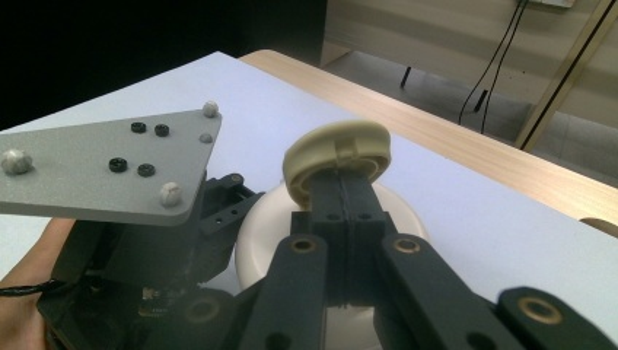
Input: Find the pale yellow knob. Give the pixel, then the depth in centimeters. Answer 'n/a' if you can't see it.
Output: <338, 156>, 9.7 centimeters
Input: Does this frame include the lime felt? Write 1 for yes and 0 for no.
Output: 0
